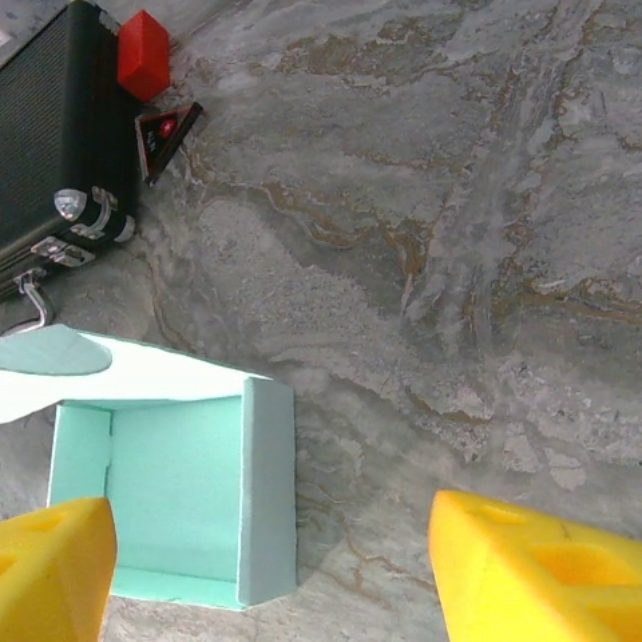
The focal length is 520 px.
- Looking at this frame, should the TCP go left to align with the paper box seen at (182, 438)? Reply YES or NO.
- YES.
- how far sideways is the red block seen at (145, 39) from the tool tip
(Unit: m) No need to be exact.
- 0.10 m to the left.
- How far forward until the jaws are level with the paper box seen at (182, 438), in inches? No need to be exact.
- 7 in.
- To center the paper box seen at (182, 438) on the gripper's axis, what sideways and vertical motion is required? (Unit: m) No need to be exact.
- 0.05 m to the left; 0.13 m down.
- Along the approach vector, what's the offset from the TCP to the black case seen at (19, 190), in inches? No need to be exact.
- 13 in.
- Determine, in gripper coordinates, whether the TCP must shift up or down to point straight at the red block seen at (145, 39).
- Up.
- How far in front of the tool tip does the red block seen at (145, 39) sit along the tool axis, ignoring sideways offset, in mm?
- 396 mm.
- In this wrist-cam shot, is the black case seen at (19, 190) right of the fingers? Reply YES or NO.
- NO.
